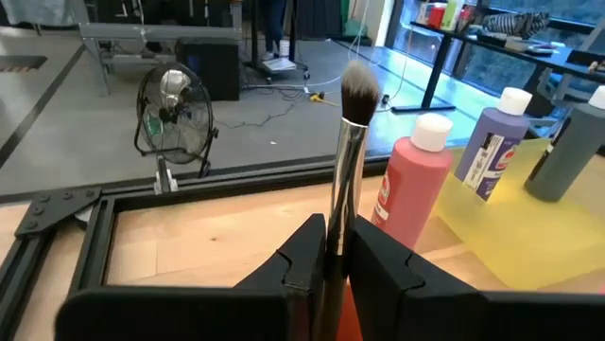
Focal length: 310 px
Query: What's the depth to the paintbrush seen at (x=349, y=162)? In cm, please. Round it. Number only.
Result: 8
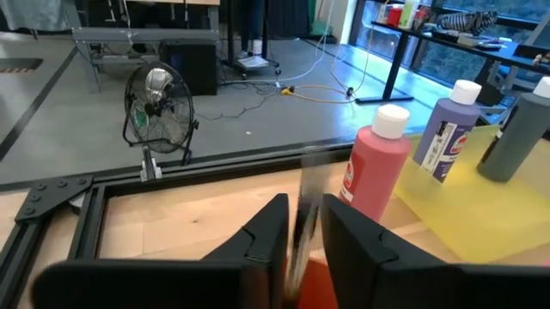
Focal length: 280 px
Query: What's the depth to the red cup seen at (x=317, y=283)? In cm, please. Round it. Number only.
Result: 17
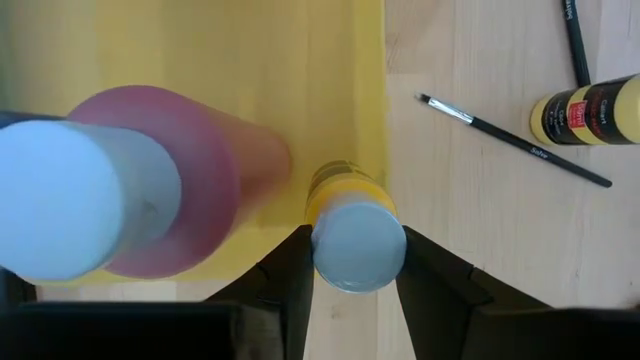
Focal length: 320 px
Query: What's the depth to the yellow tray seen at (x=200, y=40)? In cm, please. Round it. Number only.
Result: 21
